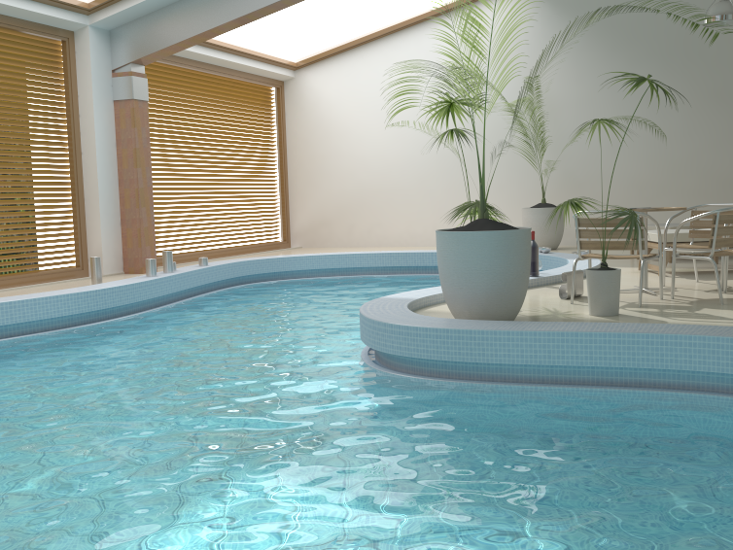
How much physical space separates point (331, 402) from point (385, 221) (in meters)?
10.4

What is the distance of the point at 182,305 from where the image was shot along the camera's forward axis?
32.0 feet

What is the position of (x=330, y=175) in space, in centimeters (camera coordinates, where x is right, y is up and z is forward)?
(-64, 178, 1542)

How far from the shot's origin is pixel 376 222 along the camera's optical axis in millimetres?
15158

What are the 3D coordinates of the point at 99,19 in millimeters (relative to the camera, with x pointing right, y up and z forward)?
(-3202, 3070, 10525)

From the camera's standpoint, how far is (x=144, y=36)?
423 inches

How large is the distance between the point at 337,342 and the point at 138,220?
16.7ft

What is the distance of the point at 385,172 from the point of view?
49.2ft

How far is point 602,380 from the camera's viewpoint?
16.4 ft

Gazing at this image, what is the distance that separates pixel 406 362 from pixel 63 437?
2.16 metres

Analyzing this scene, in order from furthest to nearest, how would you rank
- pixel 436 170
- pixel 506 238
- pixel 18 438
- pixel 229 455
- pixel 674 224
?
pixel 436 170 → pixel 674 224 → pixel 506 238 → pixel 18 438 → pixel 229 455

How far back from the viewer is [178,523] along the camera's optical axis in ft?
10.3

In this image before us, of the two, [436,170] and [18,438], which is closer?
[18,438]

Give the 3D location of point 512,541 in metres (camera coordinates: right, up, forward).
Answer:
(0.48, -0.88, 2.83)

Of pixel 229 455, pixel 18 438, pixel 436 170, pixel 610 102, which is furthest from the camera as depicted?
pixel 436 170

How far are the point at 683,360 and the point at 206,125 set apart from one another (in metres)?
10.4

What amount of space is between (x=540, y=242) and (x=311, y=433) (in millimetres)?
9208

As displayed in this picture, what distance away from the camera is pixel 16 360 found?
6.67 m

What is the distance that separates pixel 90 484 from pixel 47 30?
805cm

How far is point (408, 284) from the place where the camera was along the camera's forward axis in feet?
36.7

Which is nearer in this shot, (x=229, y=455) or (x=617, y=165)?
(x=229, y=455)

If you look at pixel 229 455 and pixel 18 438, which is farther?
pixel 18 438

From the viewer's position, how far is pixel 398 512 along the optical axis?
315cm
